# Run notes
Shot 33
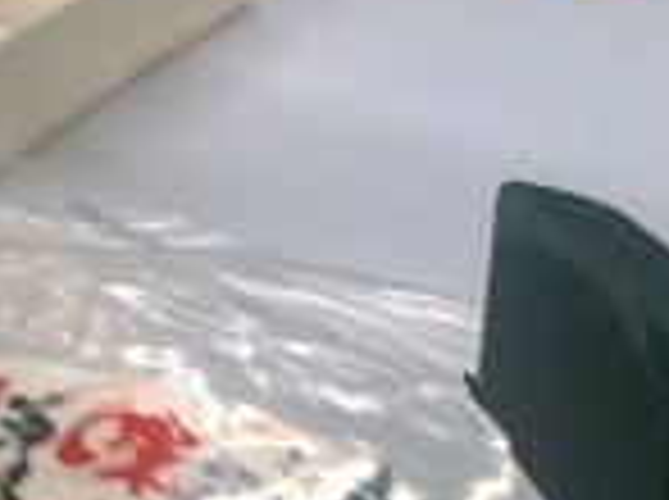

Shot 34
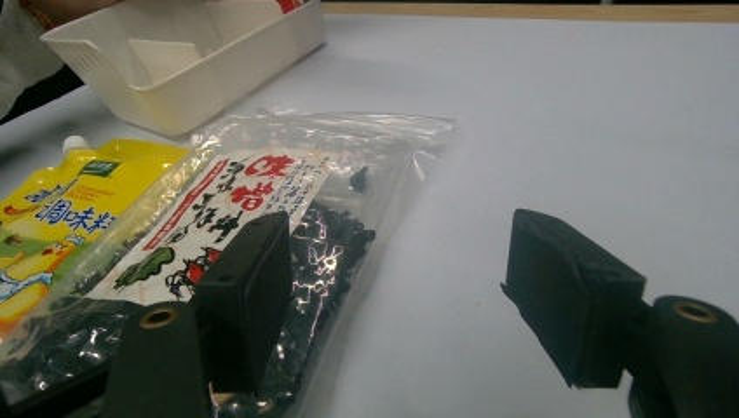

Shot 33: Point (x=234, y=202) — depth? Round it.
It's about 32 cm away.
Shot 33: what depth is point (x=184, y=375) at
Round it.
Approximately 27 cm.
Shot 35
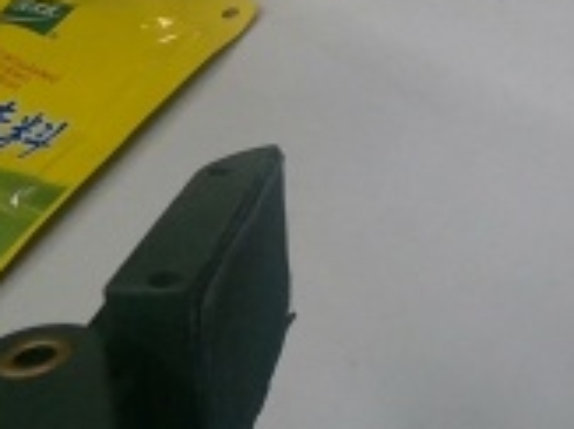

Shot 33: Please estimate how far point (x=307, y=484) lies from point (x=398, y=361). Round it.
Roughly 7 cm in a straight line.
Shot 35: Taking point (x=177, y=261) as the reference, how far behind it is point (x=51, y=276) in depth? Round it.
16 cm more distance.
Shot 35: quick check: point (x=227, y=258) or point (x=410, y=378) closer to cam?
Point (x=227, y=258) is in front.
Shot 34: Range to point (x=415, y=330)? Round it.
17 cm.
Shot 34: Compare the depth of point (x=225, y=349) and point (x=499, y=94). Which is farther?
Point (x=499, y=94).
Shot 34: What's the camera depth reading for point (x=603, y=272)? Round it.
Point (x=603, y=272) sits about 7 cm away.
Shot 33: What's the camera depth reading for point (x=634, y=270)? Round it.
8 cm from the camera.
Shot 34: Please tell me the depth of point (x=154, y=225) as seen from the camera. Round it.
23 cm from the camera.
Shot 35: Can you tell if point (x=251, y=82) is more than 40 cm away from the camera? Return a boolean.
false
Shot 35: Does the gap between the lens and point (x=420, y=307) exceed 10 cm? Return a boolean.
true
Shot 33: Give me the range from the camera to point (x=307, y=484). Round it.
Its depth is about 20 cm.
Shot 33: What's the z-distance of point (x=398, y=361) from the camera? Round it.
About 27 cm.
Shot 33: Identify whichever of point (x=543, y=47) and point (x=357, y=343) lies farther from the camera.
Farther: point (x=543, y=47)
